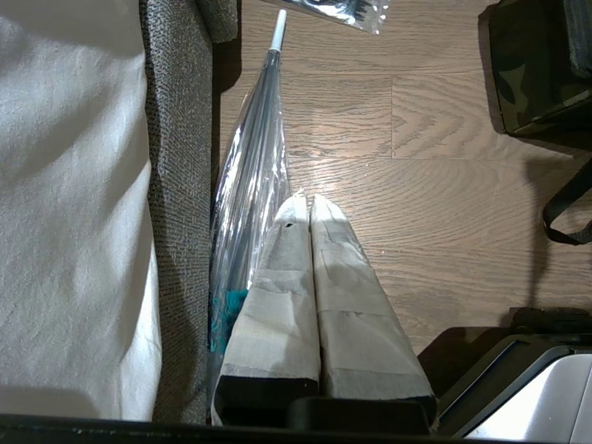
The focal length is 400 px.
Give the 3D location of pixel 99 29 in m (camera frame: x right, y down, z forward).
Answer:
(-0.106, -0.104, 0.214)

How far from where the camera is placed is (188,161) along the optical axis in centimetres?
37.3

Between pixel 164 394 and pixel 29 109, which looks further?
pixel 164 394

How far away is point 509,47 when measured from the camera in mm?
573

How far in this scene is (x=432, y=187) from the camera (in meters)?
0.61

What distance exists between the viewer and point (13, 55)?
0.15 meters

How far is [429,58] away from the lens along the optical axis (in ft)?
2.05

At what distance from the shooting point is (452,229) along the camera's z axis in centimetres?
60.4

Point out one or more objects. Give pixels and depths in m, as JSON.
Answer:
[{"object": "bag", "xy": [572, 62], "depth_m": 0.438}]

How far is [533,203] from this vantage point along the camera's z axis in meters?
0.61

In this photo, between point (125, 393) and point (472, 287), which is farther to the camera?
point (472, 287)

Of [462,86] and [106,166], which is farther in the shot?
[462,86]

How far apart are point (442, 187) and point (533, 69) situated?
18.3 cm

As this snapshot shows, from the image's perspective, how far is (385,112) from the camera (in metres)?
0.62

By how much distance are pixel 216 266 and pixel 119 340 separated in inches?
12.09

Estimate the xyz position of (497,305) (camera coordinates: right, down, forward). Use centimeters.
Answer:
(29.0, 12.1, 59.8)

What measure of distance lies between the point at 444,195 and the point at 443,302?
0.512 ft

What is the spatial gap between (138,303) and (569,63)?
1.710ft
